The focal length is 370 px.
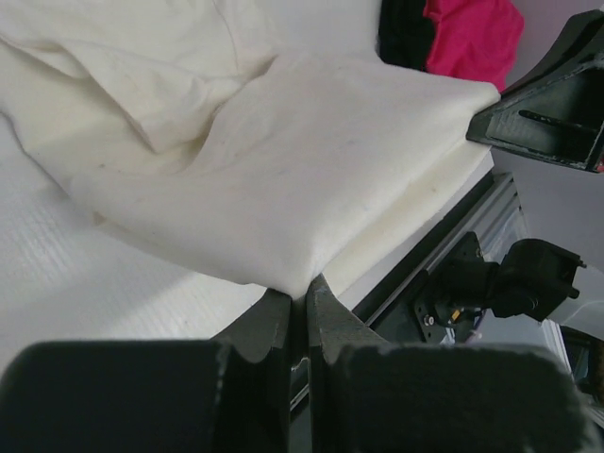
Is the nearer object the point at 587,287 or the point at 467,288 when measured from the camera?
the point at 587,287

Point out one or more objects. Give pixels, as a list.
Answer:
- cloth [283, 160]

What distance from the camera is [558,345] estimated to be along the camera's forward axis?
701mm

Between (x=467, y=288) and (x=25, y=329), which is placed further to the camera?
(x=467, y=288)

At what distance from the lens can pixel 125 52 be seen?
0.844ft

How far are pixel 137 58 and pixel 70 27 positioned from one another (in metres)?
0.042

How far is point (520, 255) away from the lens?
1.409ft

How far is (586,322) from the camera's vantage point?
1.299 feet

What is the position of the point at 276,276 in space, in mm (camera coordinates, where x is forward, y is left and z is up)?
(118, 9, -14)

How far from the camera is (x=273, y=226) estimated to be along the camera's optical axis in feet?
0.450

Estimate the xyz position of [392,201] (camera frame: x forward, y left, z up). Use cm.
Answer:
(17.6, -4.2, 1.5)

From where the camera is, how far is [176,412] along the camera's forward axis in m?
0.030

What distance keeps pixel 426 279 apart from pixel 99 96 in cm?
41.1

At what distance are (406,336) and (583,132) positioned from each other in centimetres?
29.4

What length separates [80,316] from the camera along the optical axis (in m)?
0.239

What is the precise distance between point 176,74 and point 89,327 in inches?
7.54

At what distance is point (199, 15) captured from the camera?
30.6cm

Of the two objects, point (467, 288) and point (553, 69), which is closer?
point (553, 69)
